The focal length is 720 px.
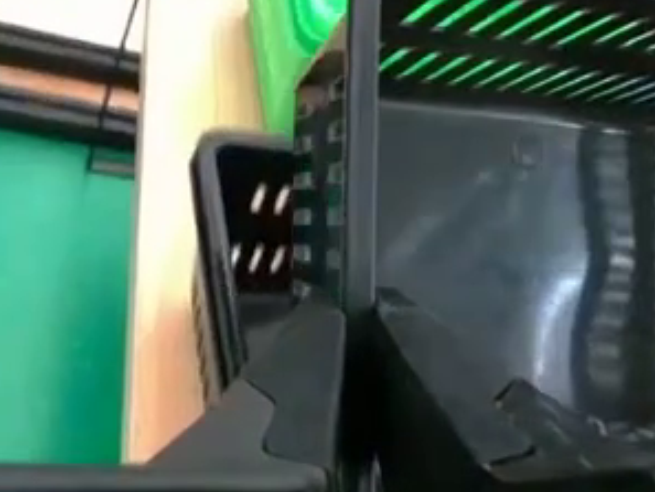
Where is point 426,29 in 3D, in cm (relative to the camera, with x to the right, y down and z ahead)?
(1.9, -4.3, 14.0)

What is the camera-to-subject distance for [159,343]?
0.199 meters

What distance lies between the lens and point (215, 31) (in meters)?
0.284

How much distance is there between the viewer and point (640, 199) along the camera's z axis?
19.8 centimetres

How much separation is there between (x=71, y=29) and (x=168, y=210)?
27.1 centimetres

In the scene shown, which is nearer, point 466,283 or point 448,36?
point 448,36

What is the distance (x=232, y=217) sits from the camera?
166 millimetres

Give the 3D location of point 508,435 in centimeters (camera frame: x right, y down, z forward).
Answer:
(1.6, 1.7, 6.5)

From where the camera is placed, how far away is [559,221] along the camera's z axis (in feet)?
0.618

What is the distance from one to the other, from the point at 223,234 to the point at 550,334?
87mm

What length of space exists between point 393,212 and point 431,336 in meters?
0.086

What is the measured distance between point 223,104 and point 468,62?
12.5 cm

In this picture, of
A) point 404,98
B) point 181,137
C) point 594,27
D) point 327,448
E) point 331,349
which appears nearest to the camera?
point 327,448

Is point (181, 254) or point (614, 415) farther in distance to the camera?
point (181, 254)

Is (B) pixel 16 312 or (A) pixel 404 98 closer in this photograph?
(A) pixel 404 98

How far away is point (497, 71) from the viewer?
0.164 meters

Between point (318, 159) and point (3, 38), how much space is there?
355mm

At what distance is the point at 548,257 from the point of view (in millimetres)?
187

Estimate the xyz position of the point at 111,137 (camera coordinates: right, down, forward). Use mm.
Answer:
(-127, -63, 410)

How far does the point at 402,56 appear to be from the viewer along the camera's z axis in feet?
0.499

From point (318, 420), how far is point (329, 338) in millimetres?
20

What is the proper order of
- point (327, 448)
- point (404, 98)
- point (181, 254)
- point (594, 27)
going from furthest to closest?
point (181, 254), point (404, 98), point (594, 27), point (327, 448)

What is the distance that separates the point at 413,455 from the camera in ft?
0.261
